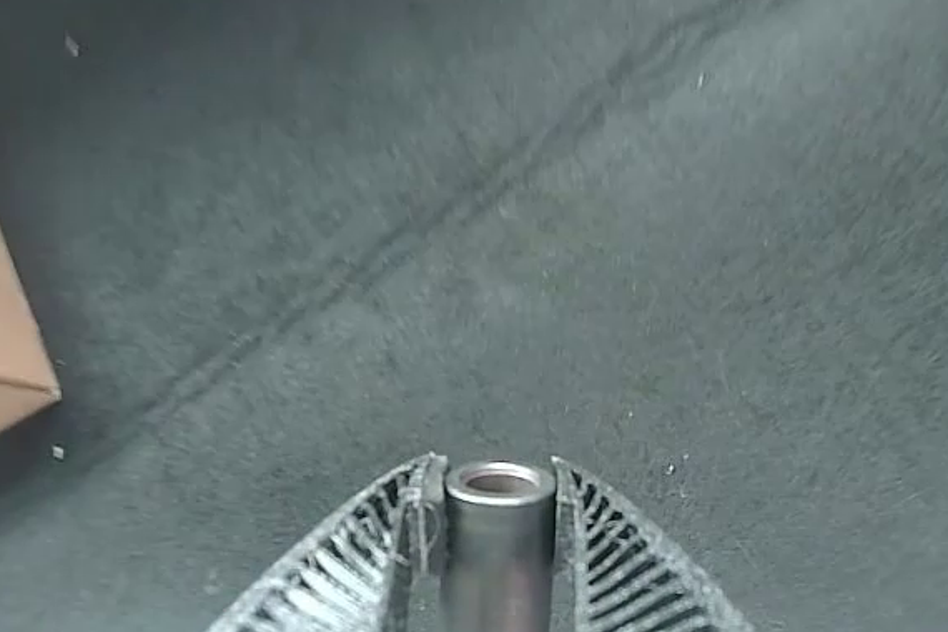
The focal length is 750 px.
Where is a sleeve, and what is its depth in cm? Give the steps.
Position in the image: (498, 616)
Opposite edges: (442, 582), (552, 586)
Apparent span = sqrt((552 - 442)^2 + (586 - 582)^2) = 110 px
Physical span ≈ 1.8 cm
Distance = focal length * physical span / apparent span = 750 * 1.8 / 110 = 12.3 cm
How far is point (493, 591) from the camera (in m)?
0.121
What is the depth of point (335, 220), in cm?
25.8
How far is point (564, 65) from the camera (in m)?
0.248
